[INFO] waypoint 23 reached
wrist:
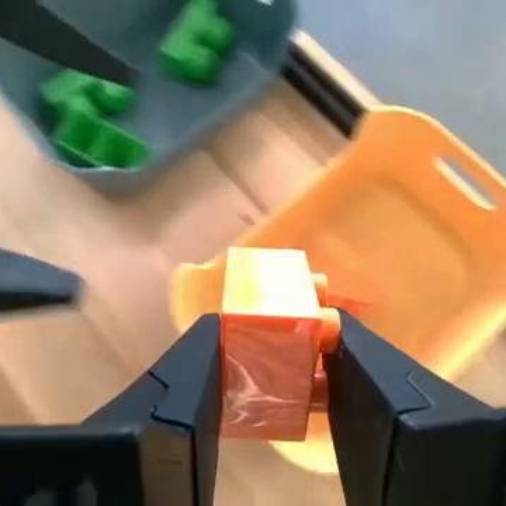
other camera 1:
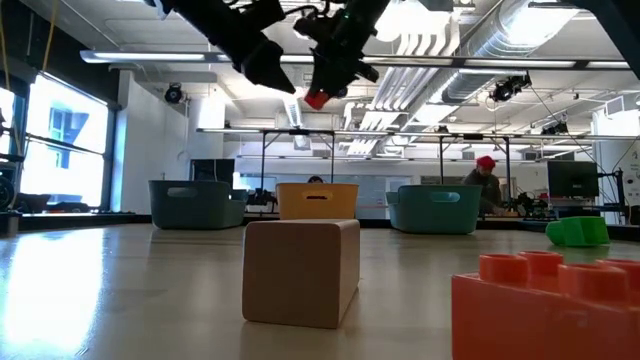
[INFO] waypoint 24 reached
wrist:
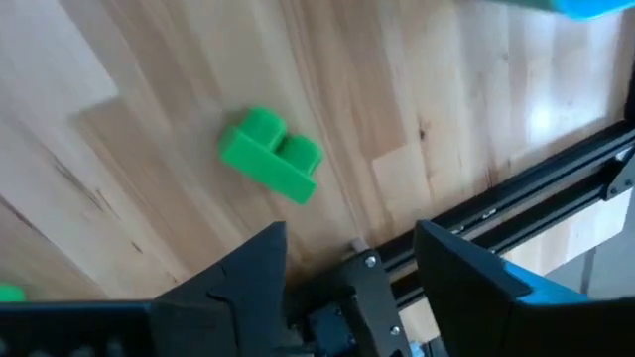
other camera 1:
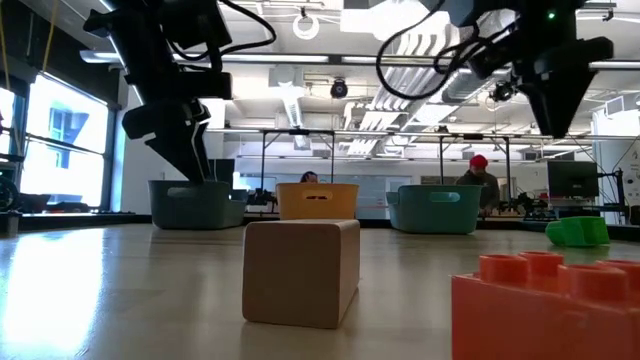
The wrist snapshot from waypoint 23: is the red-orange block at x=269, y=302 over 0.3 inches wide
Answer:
yes
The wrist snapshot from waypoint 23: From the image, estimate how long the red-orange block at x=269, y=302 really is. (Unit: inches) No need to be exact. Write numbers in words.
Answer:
two inches
